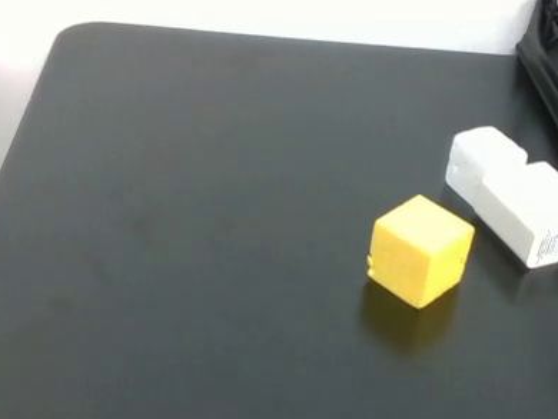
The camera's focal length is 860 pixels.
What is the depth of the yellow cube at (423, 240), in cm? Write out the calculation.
Actual span ≈ 5.1 cm
Edges: (392, 293), (443, 208)
Apparent span = √((443 - 392)² + (293 - 208)²) = 99 px
Distance = focal length · actual span / apparent span = 860 · 5.1 / 99 = 44.3 cm
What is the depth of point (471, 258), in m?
0.471
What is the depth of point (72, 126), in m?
0.536
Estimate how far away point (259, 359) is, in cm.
39.3
